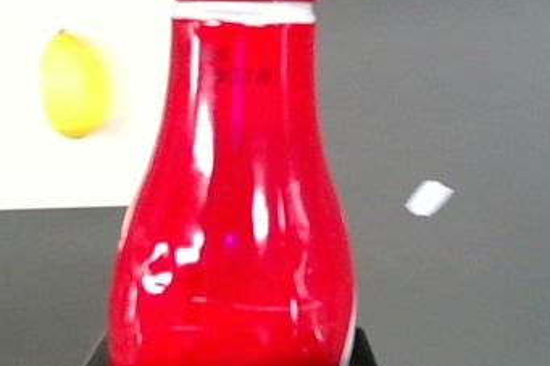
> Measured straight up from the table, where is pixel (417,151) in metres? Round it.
about 0.00 meters
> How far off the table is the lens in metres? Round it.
about 0.49 meters
